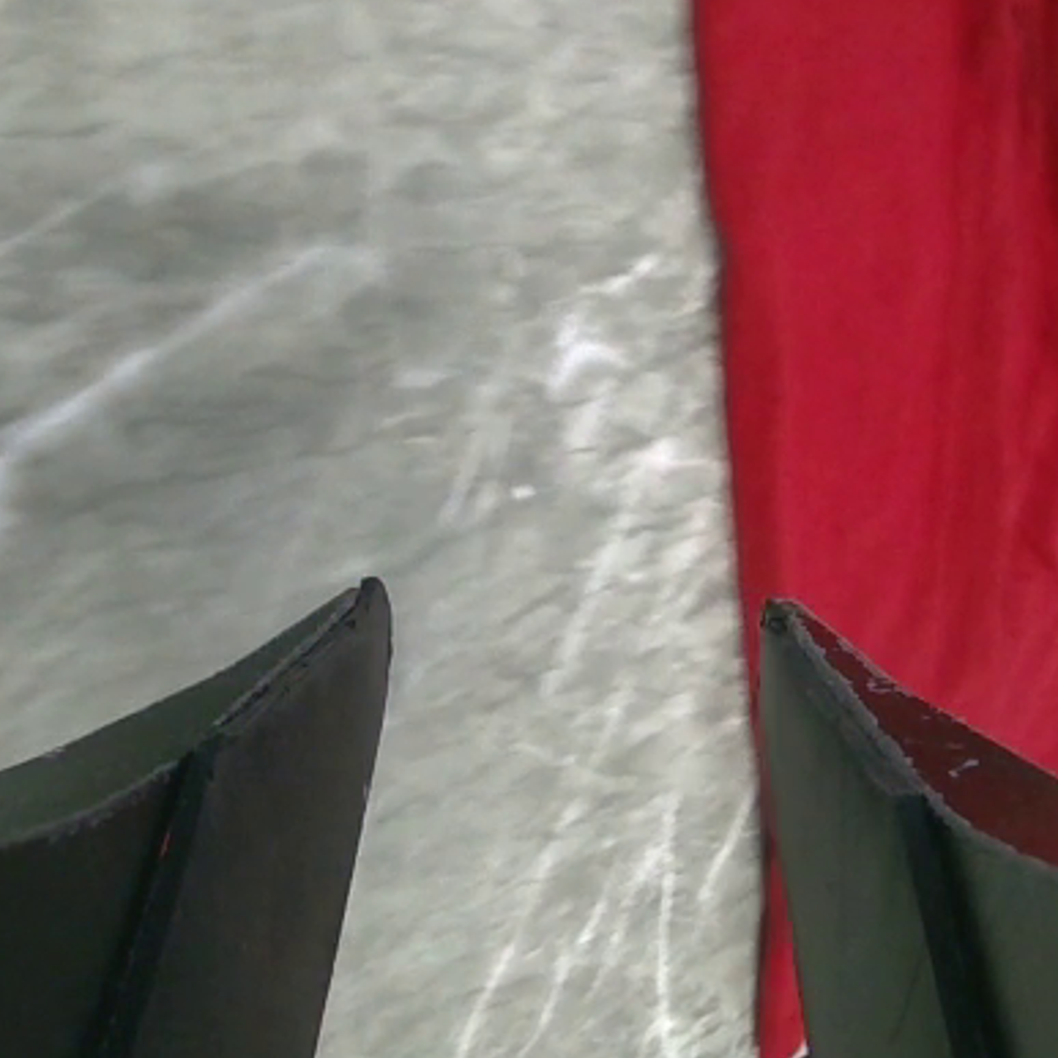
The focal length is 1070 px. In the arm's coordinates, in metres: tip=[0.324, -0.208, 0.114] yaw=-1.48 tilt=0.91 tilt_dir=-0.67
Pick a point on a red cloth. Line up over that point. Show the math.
Red cloth: pixel (930, 4)
Spot straight below the gripper: (265, 475)
Error right in the picture ≈ 0.198 m
Error up in the picture ≈ 0.111 m
Picture right, in the arm's axes = (cos(yaw), sin(yaw)) = (cos(-1.48), sin(-1.48)) = (0.091, -0.996)
Picture up, in the arm's axes = (-sin(yaw), cos(yaw)) = (0.996, 0.091)
Move = error right × picture right + error up × picture up = 0.198 × (0.091, -0.996) + 0.111 × (0.996, 0.091) = (0.129, -0.187) m
Target = tip + move = (0.324, -0.208) + (0.129, -0.187) = (0.453, -0.395) m
Length of the move = √(0.129² + (-0.187)²) = 0.227 m
Lined up before the move (within 0.02 m)? 0.227 ≥ 0.02, so no
